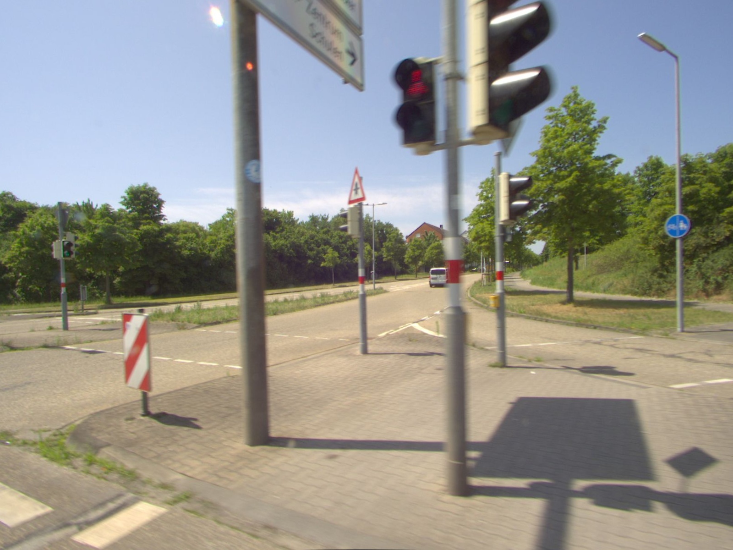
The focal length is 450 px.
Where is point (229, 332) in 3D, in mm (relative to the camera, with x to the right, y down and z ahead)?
(-4144, 1694, 13510)

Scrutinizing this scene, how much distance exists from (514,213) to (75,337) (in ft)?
36.8

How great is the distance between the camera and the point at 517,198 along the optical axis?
7.69m

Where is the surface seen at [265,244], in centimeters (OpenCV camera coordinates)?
(-95, -28, 424)

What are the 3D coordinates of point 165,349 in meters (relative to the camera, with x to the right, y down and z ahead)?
(-4.57, 1.64, 10.10)

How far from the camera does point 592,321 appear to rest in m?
15.2

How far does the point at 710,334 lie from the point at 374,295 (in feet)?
76.4

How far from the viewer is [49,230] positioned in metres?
37.9

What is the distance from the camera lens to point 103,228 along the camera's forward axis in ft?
101

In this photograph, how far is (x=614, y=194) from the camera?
1840 cm

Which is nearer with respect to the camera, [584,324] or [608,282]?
[584,324]

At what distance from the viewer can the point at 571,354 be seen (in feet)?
30.5

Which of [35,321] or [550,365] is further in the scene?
[35,321]

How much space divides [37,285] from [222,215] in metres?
25.0

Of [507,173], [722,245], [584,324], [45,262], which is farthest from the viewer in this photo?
[45,262]

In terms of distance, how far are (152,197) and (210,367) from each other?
42.6 m

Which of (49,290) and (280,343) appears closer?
(280,343)

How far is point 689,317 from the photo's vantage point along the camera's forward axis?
1545cm

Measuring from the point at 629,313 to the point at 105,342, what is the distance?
17.6 m

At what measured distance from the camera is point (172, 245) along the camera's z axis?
4348cm

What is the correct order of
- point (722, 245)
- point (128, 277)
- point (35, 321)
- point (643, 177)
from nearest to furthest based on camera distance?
point (35, 321) → point (722, 245) → point (128, 277) → point (643, 177)

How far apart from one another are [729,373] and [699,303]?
15700mm

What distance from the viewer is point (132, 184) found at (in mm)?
44623
